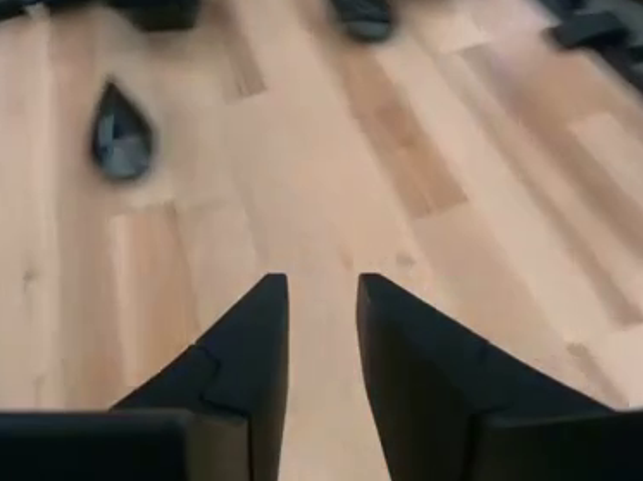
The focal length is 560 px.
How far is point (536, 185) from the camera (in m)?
0.345
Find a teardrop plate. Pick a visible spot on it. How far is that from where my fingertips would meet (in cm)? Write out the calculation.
Where the fingertips would meet: pixel (326, 303), depth ≈ 11.0 cm
Teardrop plate: pixel (121, 131), depth ≈ 39.9 cm
Ahead = object depth − fingertip depth = 39.9 − 11.0 = 28.9 cm
Right of the fingertips ≈ -11.9 cm
Down from the fingertips ≈ -7.1 cm
Distance = √(ahead² + right² + down²) = √(28.9² + (-11.9)² + (-7.1)²) = 32.1 cm
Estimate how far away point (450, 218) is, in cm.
33.8
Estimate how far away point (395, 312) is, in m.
0.087
